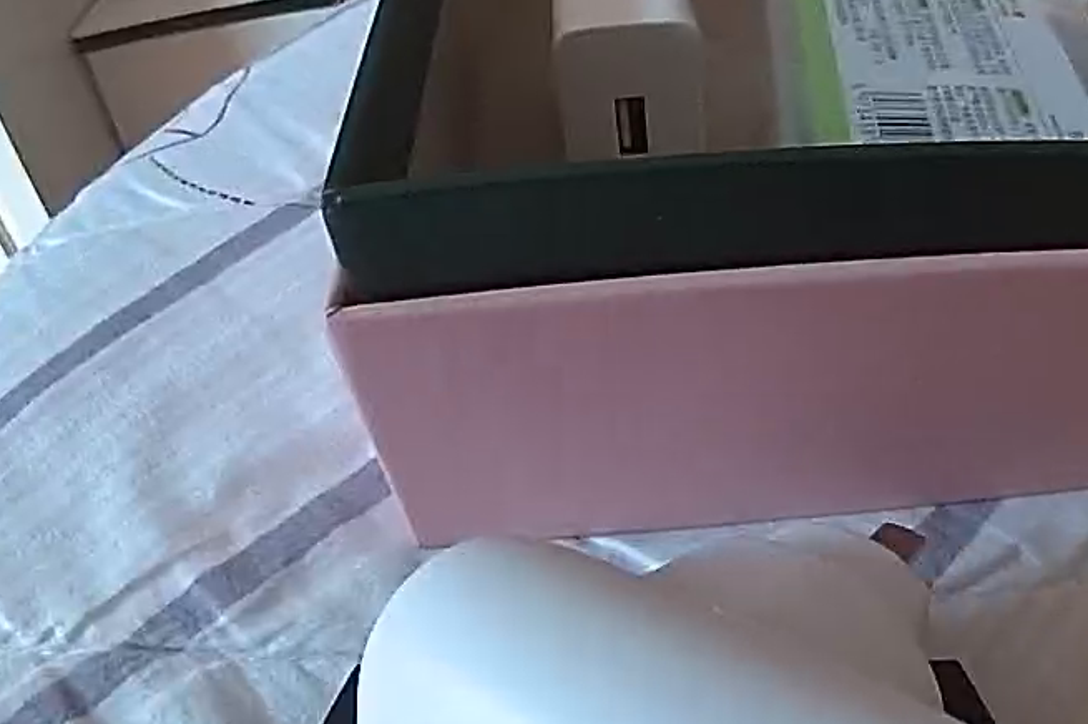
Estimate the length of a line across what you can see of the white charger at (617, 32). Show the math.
Physical span ≈ 2.2 cm
Edge pixels: (553, 37), (697, 26)
Span in the image = √((697 − 553)² + (37 − 26)²) = 144 px
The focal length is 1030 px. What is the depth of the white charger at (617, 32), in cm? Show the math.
Depth = focal length × physical span ÷ span in the image = 1030 × 2.2 ÷ 144 = 15.7 cm
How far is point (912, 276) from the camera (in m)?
0.104
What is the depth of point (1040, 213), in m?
0.101
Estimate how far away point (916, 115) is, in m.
0.137
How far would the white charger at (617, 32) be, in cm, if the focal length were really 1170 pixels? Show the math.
Depth = focal length × physical span ÷ span in the image = 1170 × 2.2 ÷ 144 = 17.9 cm
